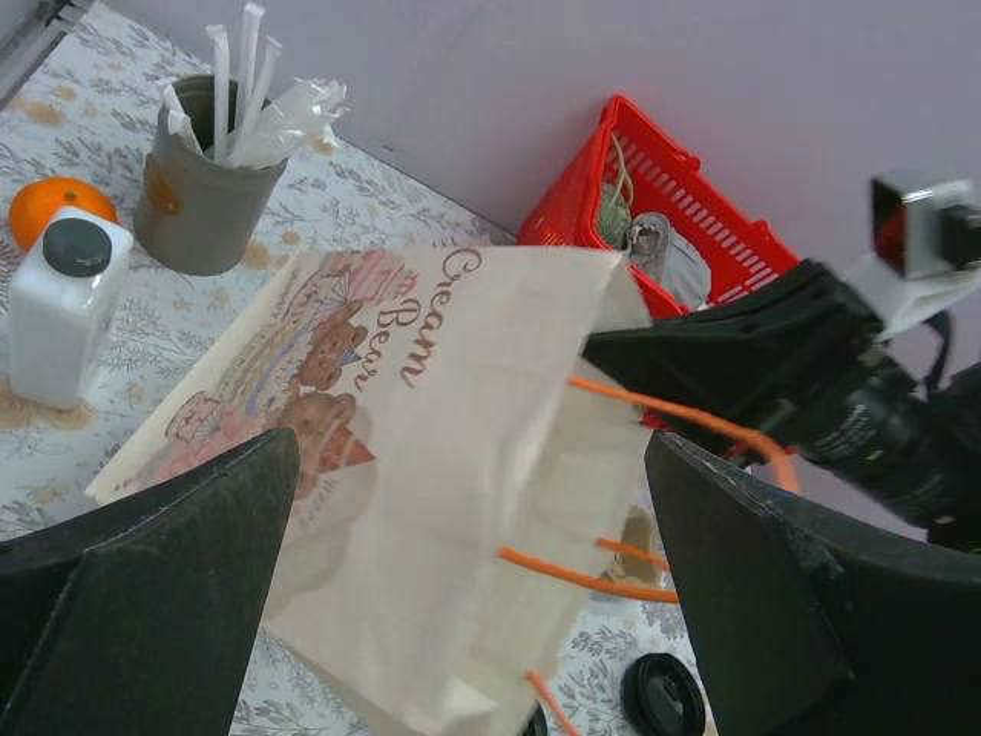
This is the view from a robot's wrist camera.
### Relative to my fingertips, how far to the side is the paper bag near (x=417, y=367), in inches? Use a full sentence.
Seen from the wrist camera, the paper bag is offset from the fingertips by 1.1 in to the left.

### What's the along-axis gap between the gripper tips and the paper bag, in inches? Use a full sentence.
Depth-wise, along the approach, the paper bag lies in front of the fingers by 4.1 in.

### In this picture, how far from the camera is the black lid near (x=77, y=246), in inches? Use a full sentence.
Looking through the camera, the black lid near (x=77, y=246) is about 14.1 in away.

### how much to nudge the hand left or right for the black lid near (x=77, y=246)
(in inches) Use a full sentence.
The left-right offset of the black lid near (x=77, y=246) with respect to the end effector is 9.5 in to the left.

